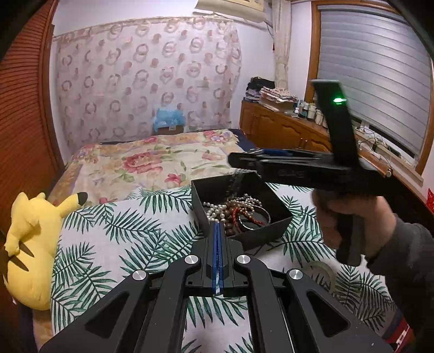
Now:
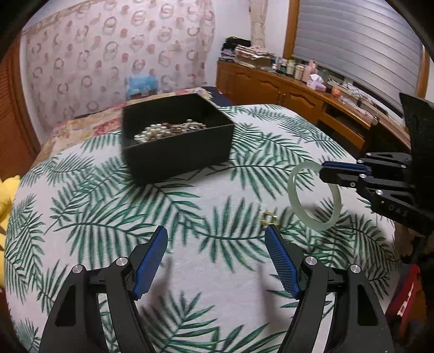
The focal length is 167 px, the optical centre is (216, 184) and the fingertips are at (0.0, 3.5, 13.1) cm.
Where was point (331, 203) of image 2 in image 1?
[347, 266]
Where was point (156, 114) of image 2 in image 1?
[220, 189]
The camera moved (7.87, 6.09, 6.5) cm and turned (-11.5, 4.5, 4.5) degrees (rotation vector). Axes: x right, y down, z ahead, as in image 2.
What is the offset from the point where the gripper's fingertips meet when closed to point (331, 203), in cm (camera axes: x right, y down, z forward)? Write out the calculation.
Match in image 1: (347, 266)
Lens distortion: too large to triangulate
Estimated depth ~ 18.8 cm
Right of the camera ~ 15.6 cm
Down from the camera ~ 2.5 cm
From the fingertips = (right, down, depth) - fingertips = (15.6, 2.5, 18.8) - (0.0, 3.5, 13.1) = (15.6, -1.0, 5.7) cm
Would the fingertips close on that exact spot? no
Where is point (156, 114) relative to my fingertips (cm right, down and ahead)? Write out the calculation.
Match in image 1: (220, 189)
Lens distortion: too large to triangulate
Estimated depth ~ 24.3 cm
Right of the camera ~ -9.8 cm
Down from the camera ~ -11.4 cm
From the fingertips = (right, down, depth) - fingertips = (-9.8, -11.4, 24.3) - (0.0, 3.5, 13.1) = (-9.8, -14.9, 11.2) cm
Would the fingertips close on that exact spot? no
